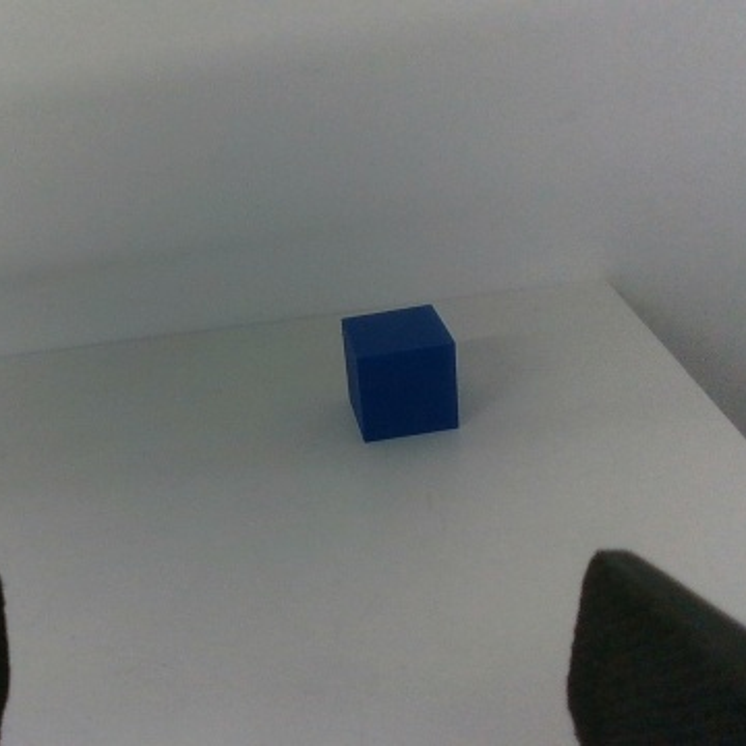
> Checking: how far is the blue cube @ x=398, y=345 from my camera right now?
around 18.5 inches
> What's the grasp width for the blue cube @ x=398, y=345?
around 2.1 inches
